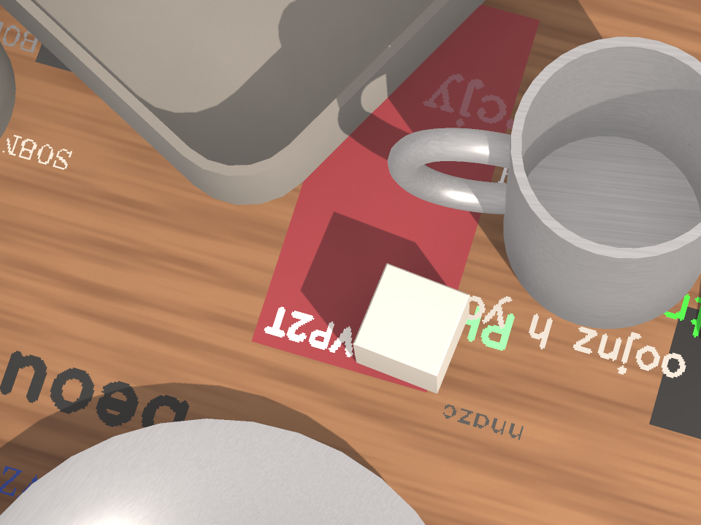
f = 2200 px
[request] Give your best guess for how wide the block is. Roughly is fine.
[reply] 3 cm
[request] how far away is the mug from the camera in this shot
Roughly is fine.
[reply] 71 cm
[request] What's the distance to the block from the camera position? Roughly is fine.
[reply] 68 cm
